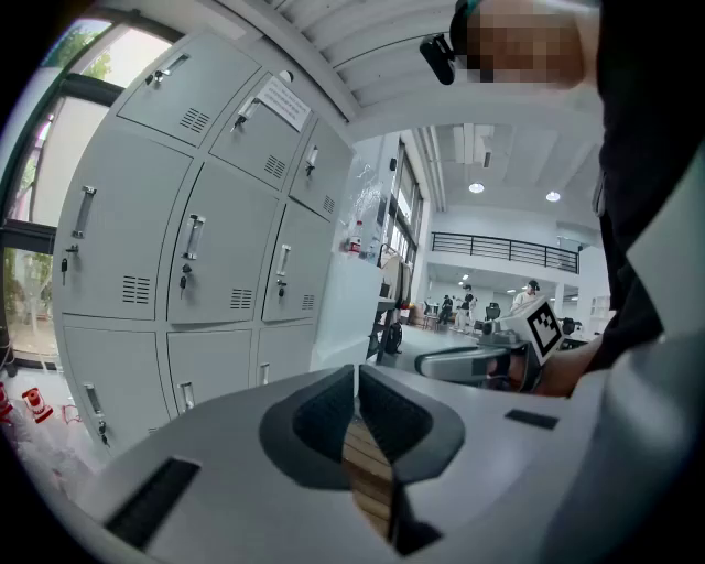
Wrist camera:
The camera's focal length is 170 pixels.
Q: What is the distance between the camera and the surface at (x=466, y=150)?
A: Close to 347.8 cm.
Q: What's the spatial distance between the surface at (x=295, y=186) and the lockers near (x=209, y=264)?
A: About 40.0 cm.
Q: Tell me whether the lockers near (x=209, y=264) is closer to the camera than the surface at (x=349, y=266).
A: yes
